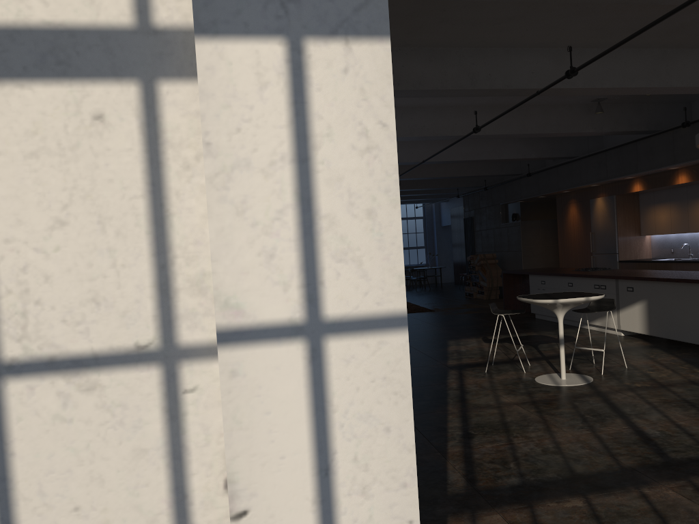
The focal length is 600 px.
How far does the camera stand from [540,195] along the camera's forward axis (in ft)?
49.6

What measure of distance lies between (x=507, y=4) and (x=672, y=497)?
15.7ft

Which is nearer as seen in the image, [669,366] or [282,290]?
[282,290]

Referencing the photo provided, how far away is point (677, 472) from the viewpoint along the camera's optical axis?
3940 mm

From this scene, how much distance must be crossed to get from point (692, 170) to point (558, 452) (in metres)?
8.08

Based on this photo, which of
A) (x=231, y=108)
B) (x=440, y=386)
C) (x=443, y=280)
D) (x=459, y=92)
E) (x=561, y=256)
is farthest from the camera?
(x=443, y=280)

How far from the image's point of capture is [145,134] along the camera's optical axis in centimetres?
132

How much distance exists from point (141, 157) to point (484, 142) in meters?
12.9

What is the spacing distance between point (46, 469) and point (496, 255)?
685 inches

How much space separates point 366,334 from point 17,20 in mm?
987

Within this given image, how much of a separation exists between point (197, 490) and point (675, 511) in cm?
303

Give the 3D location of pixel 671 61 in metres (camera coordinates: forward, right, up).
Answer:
(7.90, 3.87, 2.79)

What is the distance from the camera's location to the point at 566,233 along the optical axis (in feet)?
49.0

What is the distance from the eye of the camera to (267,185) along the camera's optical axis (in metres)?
1.25

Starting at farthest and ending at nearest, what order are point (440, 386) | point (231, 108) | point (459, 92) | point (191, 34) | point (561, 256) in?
point (561, 256), point (459, 92), point (440, 386), point (191, 34), point (231, 108)

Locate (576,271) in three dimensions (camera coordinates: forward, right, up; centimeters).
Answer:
(1109, 369, 6)

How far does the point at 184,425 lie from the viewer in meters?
1.36

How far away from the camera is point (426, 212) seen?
1058 inches

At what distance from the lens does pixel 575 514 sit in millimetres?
3437

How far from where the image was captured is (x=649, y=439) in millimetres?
4621

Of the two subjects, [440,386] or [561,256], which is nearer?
[440,386]

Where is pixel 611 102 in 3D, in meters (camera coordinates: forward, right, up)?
(10.81, 4.23, 3.10)

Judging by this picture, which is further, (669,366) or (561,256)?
(561,256)
